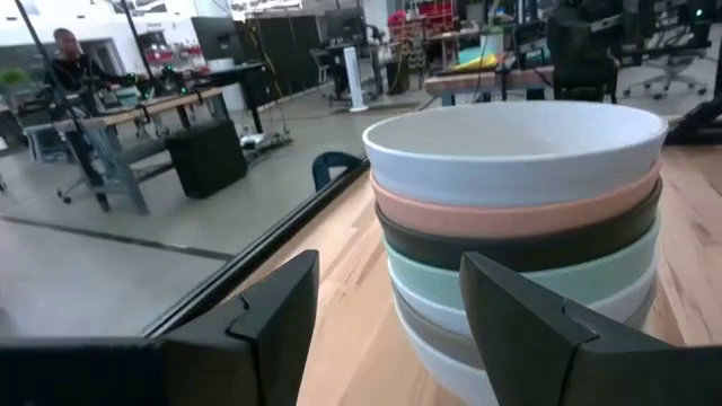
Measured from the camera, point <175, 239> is 2.591 metres away.
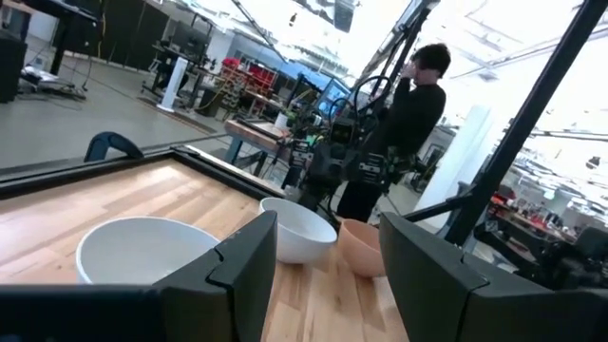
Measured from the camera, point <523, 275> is 0.749 metres away.
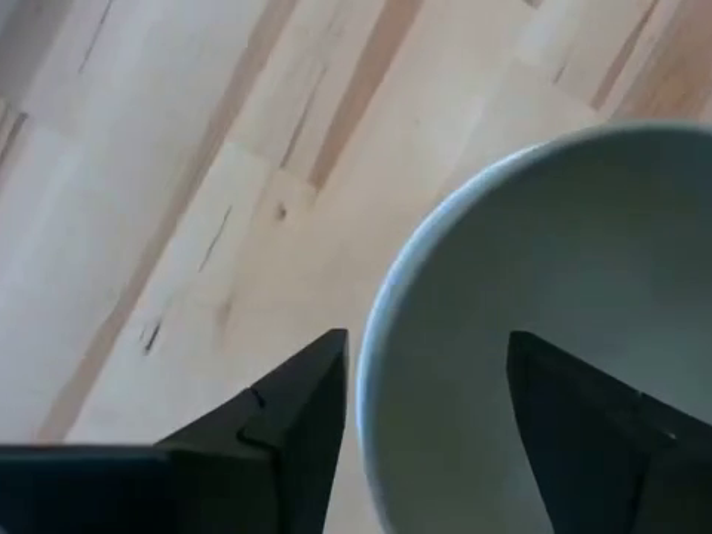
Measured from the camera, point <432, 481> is 0.139 metres away.
